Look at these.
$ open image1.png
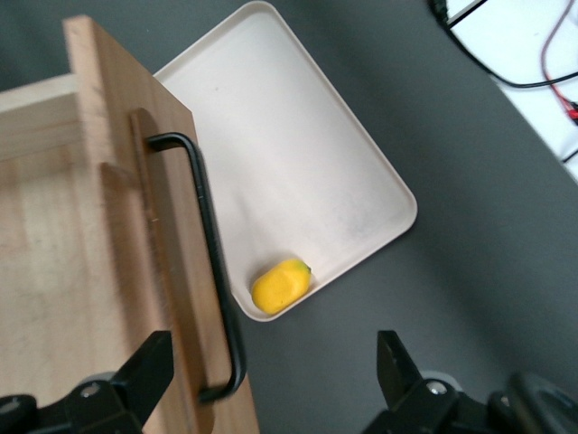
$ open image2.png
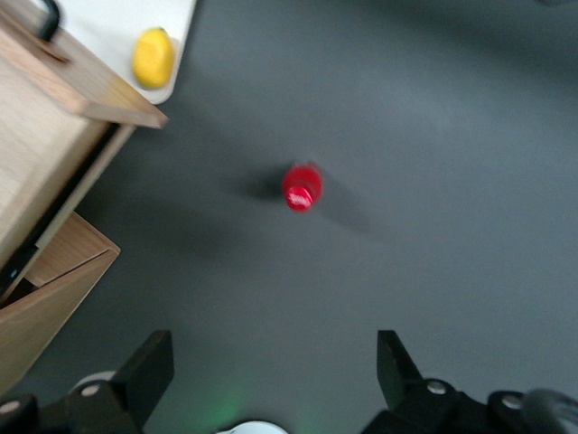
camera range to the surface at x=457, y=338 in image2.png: 620 millimeters.
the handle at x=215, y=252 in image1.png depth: 199 millimeters.
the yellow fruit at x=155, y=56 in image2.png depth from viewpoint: 485 millimeters.
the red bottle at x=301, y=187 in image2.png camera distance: 390 millimeters.
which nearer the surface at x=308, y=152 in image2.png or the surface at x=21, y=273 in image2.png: The surface at x=21, y=273 in image2.png.
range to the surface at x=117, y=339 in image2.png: 657 millimeters.
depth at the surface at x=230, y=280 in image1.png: 483 millimeters.
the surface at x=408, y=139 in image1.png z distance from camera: 458 millimeters.
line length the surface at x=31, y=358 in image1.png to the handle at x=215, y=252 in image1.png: 168 millimeters.
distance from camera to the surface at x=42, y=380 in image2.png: 691 millimeters.
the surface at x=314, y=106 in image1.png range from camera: 476 millimeters.
